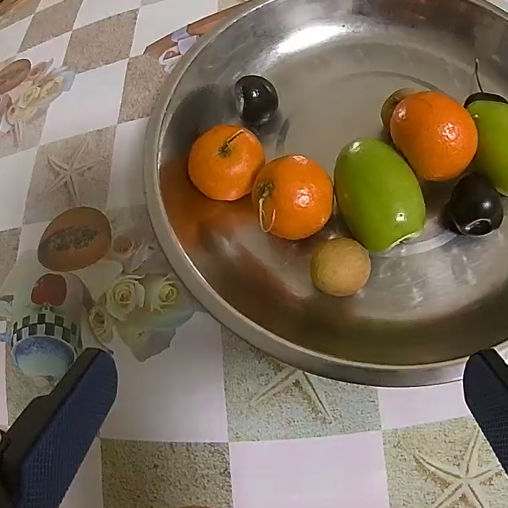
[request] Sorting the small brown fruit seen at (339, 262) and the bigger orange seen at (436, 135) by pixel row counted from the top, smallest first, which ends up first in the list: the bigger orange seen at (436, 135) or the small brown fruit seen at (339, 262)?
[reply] the bigger orange
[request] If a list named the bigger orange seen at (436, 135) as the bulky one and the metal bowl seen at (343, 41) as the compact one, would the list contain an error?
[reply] yes
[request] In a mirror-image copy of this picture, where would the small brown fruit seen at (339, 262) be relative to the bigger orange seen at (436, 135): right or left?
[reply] right
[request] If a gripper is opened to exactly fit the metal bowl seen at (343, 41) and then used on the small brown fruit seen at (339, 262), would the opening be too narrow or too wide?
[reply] too wide
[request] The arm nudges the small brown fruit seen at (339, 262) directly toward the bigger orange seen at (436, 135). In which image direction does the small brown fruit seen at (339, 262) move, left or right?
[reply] right
